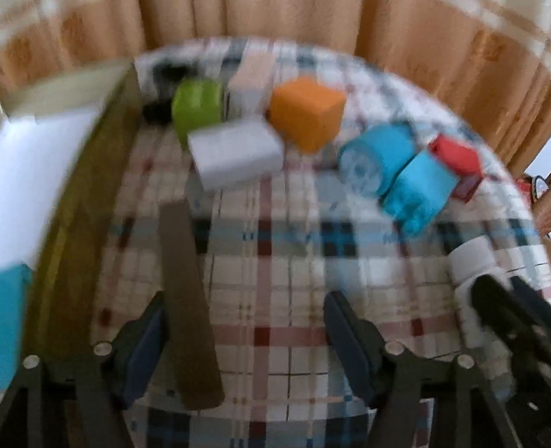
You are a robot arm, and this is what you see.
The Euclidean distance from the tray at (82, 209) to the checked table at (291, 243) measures 5 inches.
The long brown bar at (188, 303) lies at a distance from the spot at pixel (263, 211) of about 3 inches.
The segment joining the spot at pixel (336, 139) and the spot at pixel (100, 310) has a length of 8 inches.
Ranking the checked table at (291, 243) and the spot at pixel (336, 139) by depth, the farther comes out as the spot at pixel (336, 139).
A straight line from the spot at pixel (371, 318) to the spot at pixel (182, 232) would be 4 inches long.
